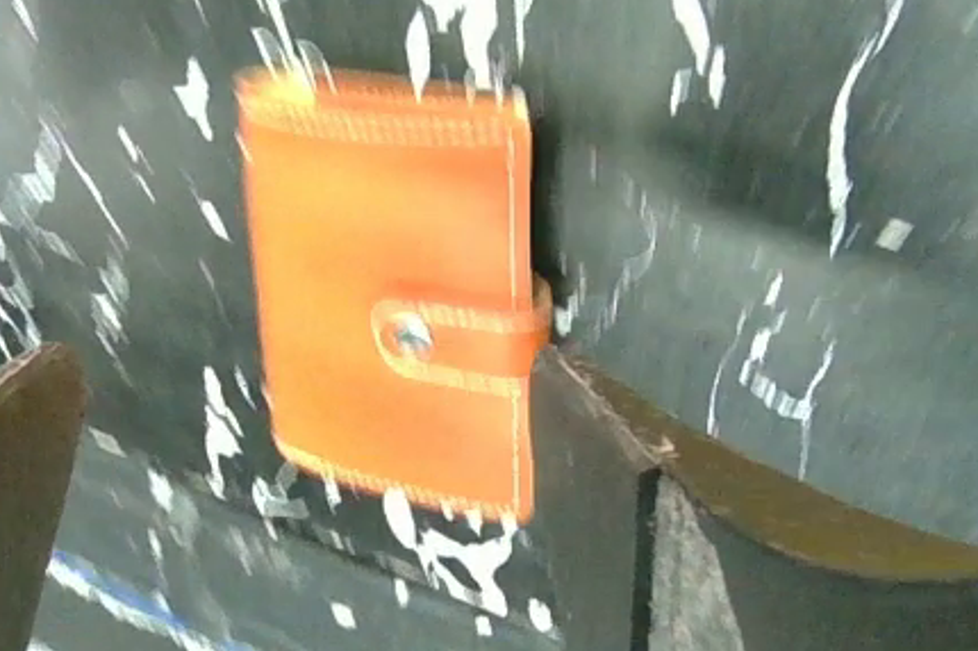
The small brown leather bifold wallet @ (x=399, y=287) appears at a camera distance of 23 centimetres.
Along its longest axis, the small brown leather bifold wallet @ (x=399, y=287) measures 11 centimetres.
